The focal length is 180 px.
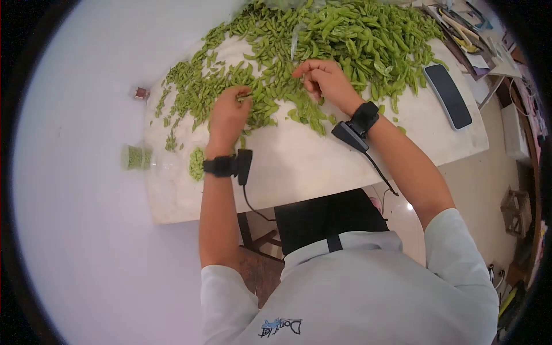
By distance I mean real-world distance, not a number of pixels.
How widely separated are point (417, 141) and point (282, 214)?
0.39m

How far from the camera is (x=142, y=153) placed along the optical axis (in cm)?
51.2

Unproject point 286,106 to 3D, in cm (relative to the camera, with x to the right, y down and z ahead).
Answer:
(0.8, -16.6, 37.2)

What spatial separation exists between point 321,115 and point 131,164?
66.5 centimetres

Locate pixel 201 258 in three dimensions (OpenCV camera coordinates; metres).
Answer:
(-0.155, 0.147, 0.287)

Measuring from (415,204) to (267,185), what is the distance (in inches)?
12.31

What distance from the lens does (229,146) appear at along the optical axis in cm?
31.0

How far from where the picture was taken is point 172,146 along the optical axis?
53.2 centimetres

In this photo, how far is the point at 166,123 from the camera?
554 millimetres

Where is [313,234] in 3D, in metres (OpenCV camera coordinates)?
(0.078, 0.139, 0.434)

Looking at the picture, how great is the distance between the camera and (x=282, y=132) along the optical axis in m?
0.38

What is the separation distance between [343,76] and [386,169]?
0.18 meters

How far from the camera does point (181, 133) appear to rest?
1.689 feet

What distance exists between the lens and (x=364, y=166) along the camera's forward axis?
12.62 inches

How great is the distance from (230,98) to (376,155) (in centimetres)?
29.0

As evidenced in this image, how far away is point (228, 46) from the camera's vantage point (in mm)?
440

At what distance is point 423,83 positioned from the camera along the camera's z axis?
0.25 meters

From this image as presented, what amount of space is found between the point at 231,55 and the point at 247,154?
1.193 ft
